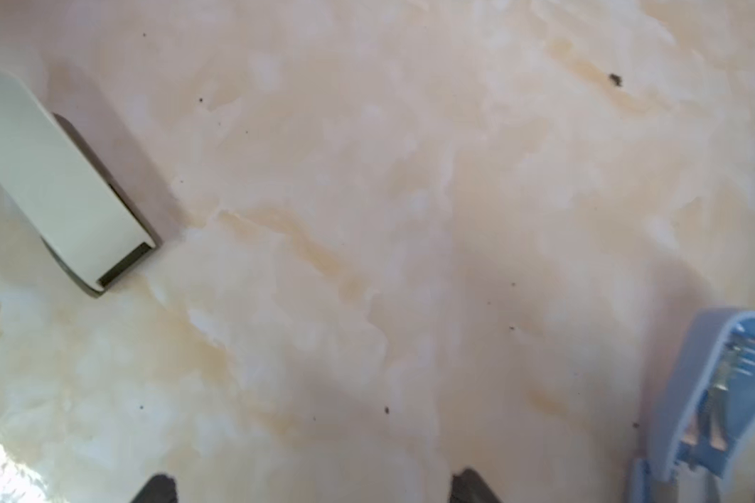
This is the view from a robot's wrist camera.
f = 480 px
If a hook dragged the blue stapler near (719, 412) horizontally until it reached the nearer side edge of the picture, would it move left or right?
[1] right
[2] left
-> [1] right
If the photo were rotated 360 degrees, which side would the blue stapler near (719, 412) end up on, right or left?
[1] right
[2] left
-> [1] right
